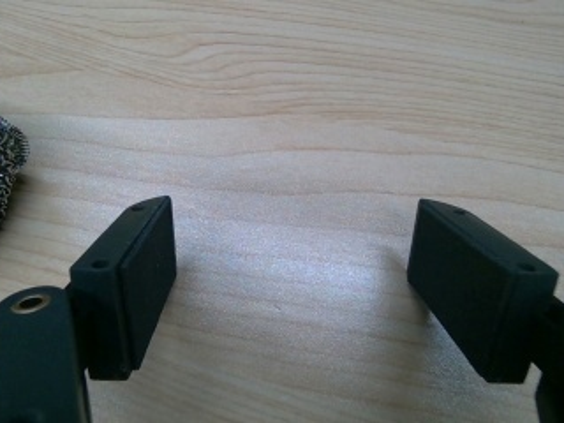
Prompt: What's the range from the camera to pixel x=14, y=192, in inches? Digits only.
Response: 4.5

Prompt: How much extra depth does pixel x=445, y=367 have over pixel x=540, y=279, in inches? Digits only.
Response: 1.4

Prompt: I'd like to know how much farther pixel x=371, y=215 is than pixel x=208, y=399 from where the camera is. Give it in inches. Digits only.
Response: 1.1

Prompt: How far off is pixel x=300, y=304 from whoever took this picture, in inches? Digits only.
Response: 4.1

Prompt: What's the 3D distance pixel x=371, y=215 to pixel x=208, y=399, in inches? Digits only.
Response: 2.7

Prompt: How far away does pixel x=478, y=170 sit from the point where this was shot, in inches? Digits only.
Response: 5.1

Prompt: Distance of pixel x=540, y=279 relative to pixel x=14, y=192, in inches? Digits only.
Response: 5.3

